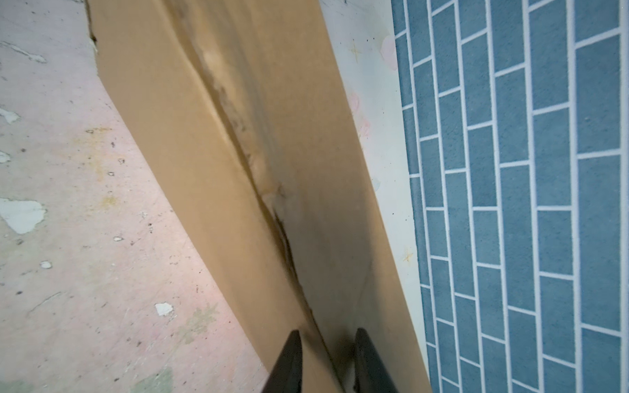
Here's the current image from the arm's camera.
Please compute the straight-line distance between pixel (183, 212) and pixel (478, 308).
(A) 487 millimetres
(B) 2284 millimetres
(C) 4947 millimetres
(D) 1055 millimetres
(A) 487 millimetres

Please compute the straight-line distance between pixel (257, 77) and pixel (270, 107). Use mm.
8 millimetres

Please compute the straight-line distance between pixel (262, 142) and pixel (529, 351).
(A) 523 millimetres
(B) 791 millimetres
(A) 523 millimetres

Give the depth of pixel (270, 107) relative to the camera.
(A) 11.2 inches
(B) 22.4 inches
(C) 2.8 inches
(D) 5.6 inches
(C) 2.8 inches

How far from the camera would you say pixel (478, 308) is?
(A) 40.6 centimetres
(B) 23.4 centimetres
(A) 40.6 centimetres

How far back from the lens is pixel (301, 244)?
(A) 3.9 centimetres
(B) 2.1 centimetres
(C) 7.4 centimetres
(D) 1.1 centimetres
(C) 7.4 centimetres

